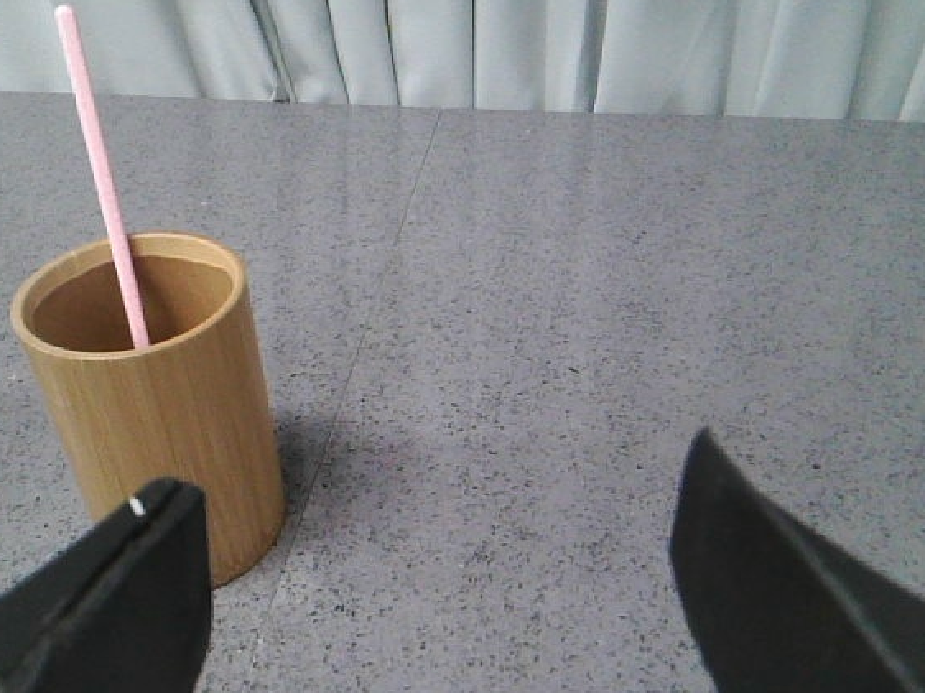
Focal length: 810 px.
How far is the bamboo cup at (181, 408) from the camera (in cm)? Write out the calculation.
Real span ≈ 7.6 cm
Edge pixels: (58, 431), (265, 393)
Apparent span = √((265 − 58)² + (431 − 393)²) = 210 px
Depth = focal length × real span / apparent span = 810 × 7.6 / 210 = 29.3 cm
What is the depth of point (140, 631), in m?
0.09
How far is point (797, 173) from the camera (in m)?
0.63
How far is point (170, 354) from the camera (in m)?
0.27
